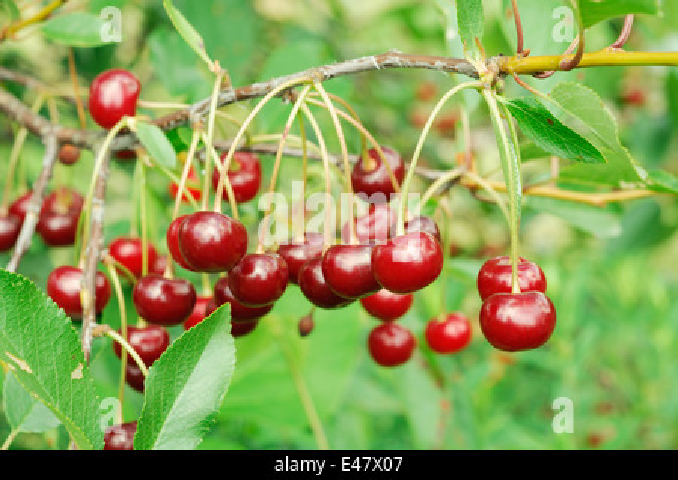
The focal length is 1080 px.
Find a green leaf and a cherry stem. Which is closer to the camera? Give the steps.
Green leaf: at (187, 385), depth ≈ 26.9 cm
Cherry stem: at (277, 164), depth ≈ 30.0 cm
Depths: 26.9 < 30.0
Closer to the camera: green leaf
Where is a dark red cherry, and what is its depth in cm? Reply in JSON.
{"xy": [517, 321], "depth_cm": 27.7}
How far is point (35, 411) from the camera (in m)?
0.313
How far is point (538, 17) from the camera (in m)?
0.373
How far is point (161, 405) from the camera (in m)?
0.267
